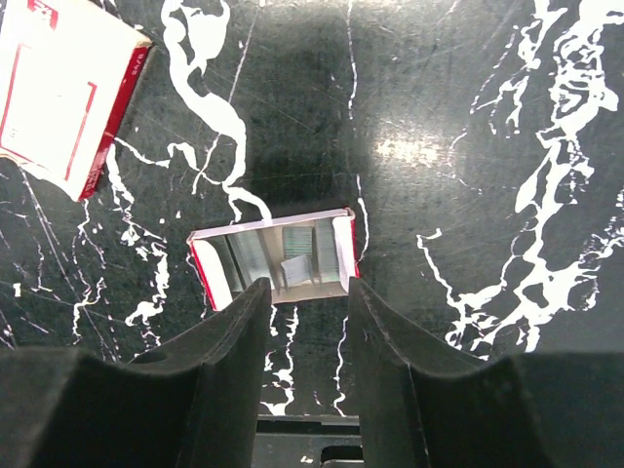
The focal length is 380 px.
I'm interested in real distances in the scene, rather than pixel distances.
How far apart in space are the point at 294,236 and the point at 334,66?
0.068m

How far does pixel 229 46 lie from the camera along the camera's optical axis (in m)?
0.134

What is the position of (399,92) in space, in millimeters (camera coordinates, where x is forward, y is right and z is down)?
(140, 32, -53)

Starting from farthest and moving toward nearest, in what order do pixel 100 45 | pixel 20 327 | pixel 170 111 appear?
pixel 20 327, pixel 170 111, pixel 100 45

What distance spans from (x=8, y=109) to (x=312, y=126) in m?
0.108

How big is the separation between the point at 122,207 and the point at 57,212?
0.030 m

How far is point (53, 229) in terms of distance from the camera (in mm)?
169

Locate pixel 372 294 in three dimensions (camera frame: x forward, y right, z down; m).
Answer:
(0.128, 0.020, 0.019)

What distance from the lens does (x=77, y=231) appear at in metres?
0.170

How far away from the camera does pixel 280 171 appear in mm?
155

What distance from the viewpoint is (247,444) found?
0.323ft

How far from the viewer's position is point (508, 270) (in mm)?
176

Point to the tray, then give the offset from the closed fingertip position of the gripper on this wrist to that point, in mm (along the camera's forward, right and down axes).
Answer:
[63, 93], offset (-19, -84, -70)

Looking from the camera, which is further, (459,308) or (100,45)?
(459,308)

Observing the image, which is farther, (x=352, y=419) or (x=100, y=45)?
(x=352, y=419)

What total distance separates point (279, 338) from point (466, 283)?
0.317ft

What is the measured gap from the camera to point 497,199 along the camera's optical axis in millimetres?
159

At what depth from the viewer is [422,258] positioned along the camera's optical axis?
17.3 cm
